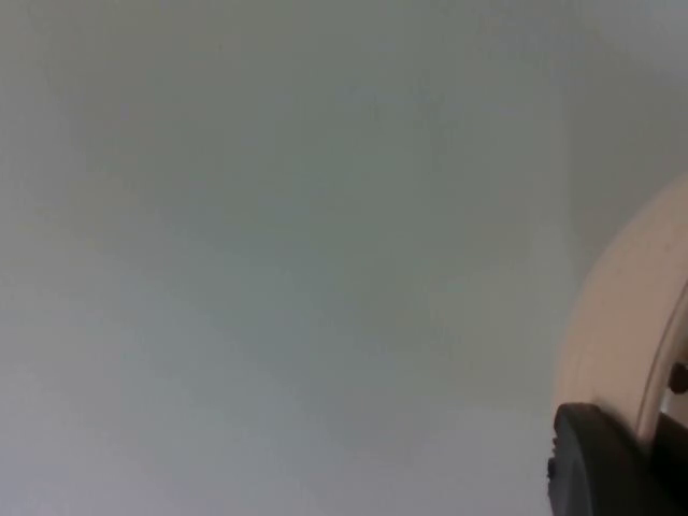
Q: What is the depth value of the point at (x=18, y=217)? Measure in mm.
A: 215 mm.
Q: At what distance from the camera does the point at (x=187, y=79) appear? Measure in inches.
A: 8.4 in.
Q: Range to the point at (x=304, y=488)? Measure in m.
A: 0.237 m.
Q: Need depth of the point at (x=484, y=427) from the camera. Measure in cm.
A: 24.1 cm.
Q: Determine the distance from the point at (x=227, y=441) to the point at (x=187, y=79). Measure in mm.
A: 123 mm.
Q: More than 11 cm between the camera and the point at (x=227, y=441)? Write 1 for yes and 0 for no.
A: 1
